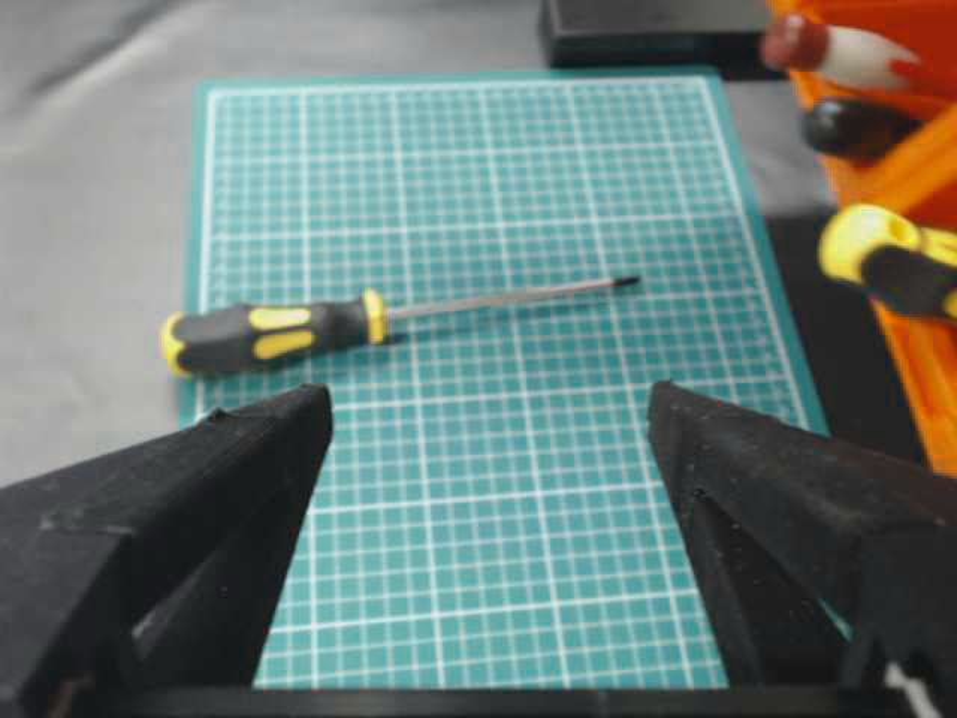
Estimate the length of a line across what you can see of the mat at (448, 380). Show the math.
True span ~ 26.5 cm
Endpoints: (228, 380), (811, 380)
Span in the image = 811 - 228 = 583 px
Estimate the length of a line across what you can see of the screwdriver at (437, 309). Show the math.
True span ~ 21.9 cm
Endpoints: (165, 350), (638, 280)
Span in the image = sqrt((638 - 165)**2 + (350 - 280)**2) = 478 px
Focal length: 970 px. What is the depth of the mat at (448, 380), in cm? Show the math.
Distance = focal length * true span / span in the image = 970 * 26.5 / 583 = 44.1 cm
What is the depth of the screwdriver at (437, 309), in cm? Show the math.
Distance = focal length * true span / span in the image = 970 * 21.9 / 478 = 44.4 cm
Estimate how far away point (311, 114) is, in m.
0.507
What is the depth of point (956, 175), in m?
0.286
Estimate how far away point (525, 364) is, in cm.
44.6
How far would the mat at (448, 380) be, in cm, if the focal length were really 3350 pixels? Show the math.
Distance = focal length * true span / span in the image = 3350 * 26.5 / 583 = 152.3 cm
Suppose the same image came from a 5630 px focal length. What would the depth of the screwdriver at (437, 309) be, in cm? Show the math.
Distance = focal length * true span / span in the image = 5630 * 21.9 / 478 = 257.9 cm
